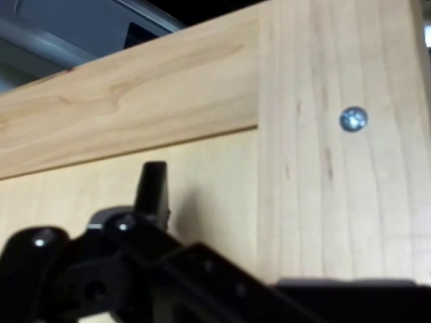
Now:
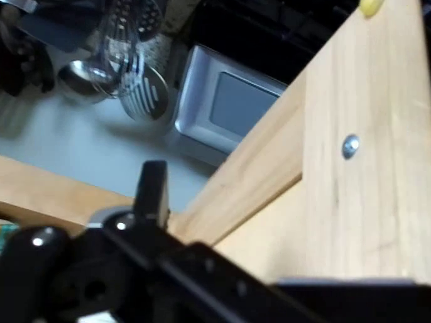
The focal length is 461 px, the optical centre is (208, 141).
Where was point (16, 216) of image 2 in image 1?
out of view
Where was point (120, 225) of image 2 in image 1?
on the gripper
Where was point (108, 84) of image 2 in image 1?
out of view
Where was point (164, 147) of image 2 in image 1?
out of view
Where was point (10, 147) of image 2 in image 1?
out of view
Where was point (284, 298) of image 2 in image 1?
on the gripper
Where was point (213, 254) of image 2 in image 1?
on the gripper
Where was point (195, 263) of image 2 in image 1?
on the gripper
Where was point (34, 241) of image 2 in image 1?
on the gripper
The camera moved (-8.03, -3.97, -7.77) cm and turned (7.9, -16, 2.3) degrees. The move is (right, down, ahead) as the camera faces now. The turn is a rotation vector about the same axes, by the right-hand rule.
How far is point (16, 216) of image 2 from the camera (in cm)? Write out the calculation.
Match in image 1: out of view, so can't triangulate
Depth by eye ≈ 43.8 cm
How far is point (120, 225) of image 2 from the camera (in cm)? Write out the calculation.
Match in image 1: it moves with the camera, so can't triangulate
Depth by eye ≈ 11.4 cm
